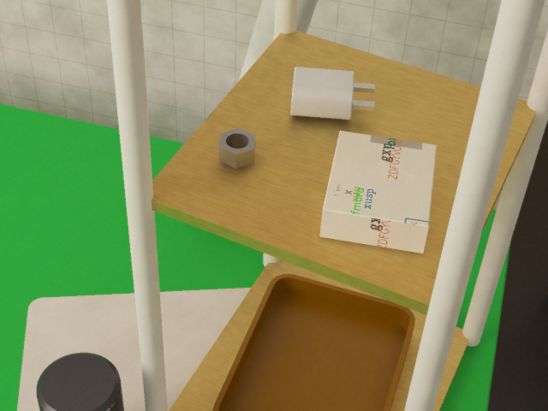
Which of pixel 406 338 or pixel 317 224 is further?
pixel 406 338

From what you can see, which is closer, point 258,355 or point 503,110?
point 503,110

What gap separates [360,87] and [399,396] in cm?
31.7

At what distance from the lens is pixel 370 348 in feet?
3.045

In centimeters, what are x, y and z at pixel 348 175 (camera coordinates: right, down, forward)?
(5.0, -2.0, 64.4)

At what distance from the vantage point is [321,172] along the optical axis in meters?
0.685

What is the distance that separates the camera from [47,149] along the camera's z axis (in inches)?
44.96

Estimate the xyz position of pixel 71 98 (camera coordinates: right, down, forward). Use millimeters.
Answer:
(-291, -155, 1376)

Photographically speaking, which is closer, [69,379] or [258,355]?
[69,379]

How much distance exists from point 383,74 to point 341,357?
29.3 cm

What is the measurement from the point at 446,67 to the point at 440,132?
469 millimetres

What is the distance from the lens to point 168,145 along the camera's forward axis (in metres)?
1.156

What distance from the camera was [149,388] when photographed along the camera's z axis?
803 millimetres

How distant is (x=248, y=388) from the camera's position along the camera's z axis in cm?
89.0

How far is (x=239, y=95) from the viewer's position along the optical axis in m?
0.745

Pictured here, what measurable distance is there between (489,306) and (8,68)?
0.799m

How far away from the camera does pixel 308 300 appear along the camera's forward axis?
0.969m

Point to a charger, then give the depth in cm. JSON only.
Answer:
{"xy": [327, 93], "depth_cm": 71.1}
